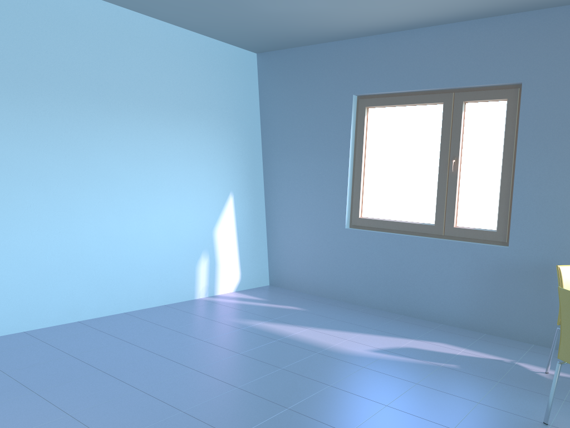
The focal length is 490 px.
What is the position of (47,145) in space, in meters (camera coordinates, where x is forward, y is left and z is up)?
(3.52, 1.70, 0.49)

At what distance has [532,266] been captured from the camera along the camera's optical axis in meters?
3.73

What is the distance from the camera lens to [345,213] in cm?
473

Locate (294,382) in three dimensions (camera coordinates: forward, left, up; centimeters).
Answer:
(284, -6, -96)

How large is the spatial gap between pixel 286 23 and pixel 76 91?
1.84 metres

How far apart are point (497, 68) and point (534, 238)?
134 centimetres

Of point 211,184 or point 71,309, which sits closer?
point 71,309

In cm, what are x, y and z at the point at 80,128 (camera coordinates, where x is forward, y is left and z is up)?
(373, 154, 65)

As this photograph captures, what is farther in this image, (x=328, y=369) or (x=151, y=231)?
(x=151, y=231)

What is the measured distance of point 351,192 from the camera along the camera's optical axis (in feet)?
15.7

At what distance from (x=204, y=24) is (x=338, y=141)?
1630 mm

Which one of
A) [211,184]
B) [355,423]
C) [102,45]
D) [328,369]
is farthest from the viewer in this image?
[211,184]

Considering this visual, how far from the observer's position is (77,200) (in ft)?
12.1

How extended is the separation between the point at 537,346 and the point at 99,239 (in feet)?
11.3

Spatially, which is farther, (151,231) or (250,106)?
(250,106)

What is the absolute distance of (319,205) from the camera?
4926 millimetres

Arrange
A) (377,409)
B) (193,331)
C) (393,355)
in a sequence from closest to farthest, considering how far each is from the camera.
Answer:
(377,409)
(393,355)
(193,331)

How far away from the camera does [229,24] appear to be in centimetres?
440

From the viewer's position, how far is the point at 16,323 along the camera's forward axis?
11.2ft

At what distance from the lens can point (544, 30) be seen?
3644 mm

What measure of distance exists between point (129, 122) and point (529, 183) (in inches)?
126

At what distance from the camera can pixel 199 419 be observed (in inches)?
92.5

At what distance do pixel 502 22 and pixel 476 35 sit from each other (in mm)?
203
